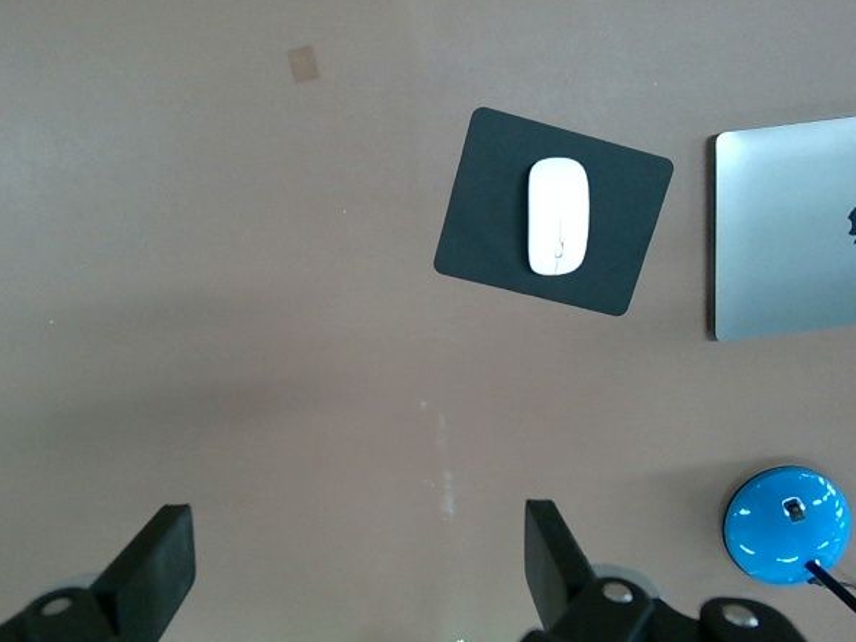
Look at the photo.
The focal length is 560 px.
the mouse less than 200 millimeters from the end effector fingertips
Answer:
No
